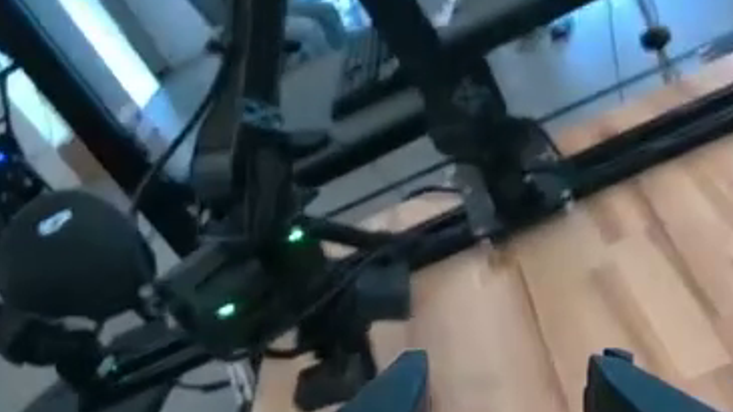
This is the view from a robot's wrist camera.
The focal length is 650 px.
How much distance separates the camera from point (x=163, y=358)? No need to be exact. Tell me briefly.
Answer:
Point (x=163, y=358) sits 88 cm from the camera.
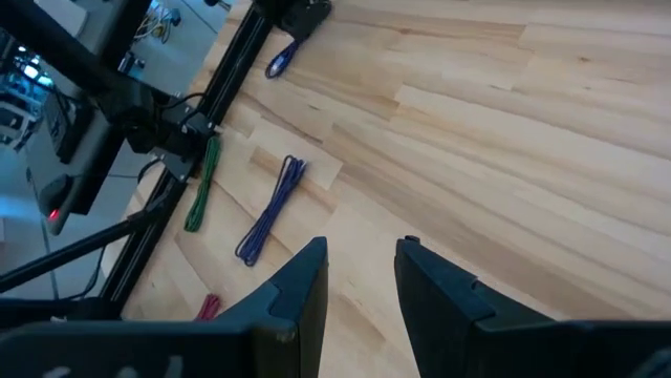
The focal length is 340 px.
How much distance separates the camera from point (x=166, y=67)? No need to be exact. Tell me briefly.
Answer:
Point (x=166, y=67) sits 315 cm from the camera.
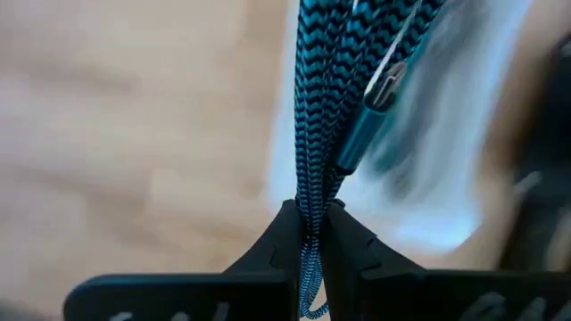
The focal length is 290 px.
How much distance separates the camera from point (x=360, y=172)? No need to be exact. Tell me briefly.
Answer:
Point (x=360, y=172) sits 27 cm from the camera.
